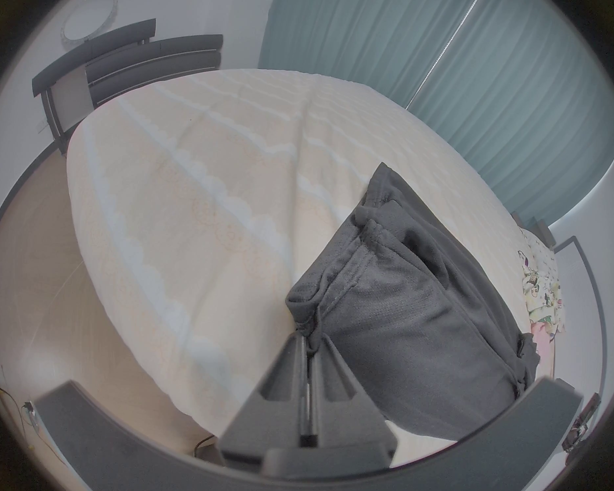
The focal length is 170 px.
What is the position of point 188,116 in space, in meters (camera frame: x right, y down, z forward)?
(-0.152, -0.167, 0.159)

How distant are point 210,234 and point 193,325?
0.06 meters

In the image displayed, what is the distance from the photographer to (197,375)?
0.07 m

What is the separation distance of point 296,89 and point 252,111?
0.22 metres

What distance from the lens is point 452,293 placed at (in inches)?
5.31

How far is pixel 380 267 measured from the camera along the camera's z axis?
11.0 centimetres

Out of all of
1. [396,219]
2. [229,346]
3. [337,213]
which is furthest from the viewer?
[337,213]

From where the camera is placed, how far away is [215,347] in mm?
74

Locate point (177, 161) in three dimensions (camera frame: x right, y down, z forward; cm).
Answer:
(-11.5, -7.5, 12.0)

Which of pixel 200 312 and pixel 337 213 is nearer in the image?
pixel 200 312

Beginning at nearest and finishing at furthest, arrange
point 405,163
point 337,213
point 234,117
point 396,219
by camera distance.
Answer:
point 396,219 → point 337,213 → point 234,117 → point 405,163

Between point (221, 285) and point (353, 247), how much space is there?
0.291ft

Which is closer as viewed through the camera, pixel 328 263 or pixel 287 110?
pixel 328 263

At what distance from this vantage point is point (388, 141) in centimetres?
29.0

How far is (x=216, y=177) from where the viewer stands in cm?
12.3

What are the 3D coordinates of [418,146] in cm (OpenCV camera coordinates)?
(29.4, -26.4, 36.5)

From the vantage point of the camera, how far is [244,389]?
69 millimetres

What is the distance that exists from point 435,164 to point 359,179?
13.23 inches

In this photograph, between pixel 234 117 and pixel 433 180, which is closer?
pixel 234 117

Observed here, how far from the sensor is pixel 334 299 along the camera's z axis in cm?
9.6

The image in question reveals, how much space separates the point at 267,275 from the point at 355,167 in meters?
0.17

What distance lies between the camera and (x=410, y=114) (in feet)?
2.49

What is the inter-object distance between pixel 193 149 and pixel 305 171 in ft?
0.37
